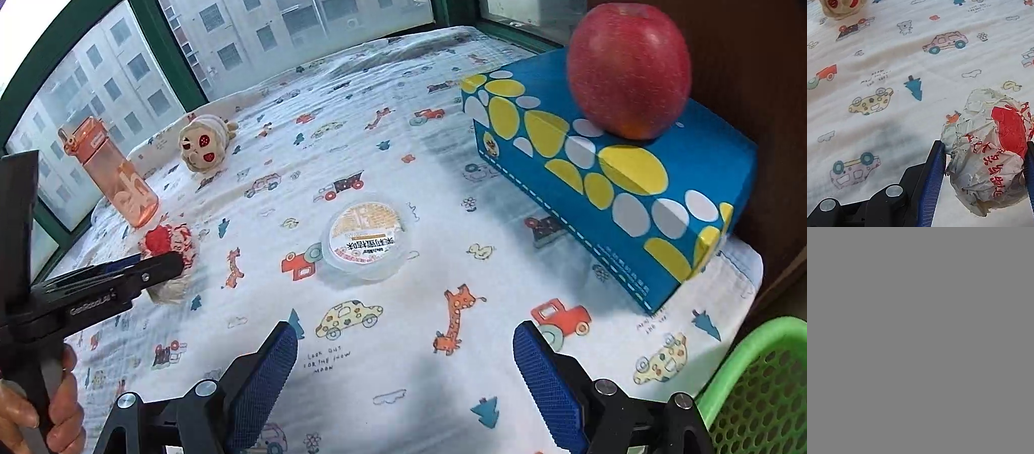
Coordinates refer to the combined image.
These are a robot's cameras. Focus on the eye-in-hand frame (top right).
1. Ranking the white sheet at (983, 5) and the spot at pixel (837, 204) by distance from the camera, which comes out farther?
That would be the white sheet at (983, 5).
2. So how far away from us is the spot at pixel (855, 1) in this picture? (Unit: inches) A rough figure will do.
Approximately 12 inches.
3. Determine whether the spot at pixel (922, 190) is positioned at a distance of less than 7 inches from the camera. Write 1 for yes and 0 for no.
1
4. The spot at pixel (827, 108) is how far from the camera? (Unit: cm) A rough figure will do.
Looks like 24 centimeters.
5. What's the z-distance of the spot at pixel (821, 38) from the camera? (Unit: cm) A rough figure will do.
Around 30 centimeters.
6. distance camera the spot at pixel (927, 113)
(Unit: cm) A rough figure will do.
Its depth is about 22 centimeters.
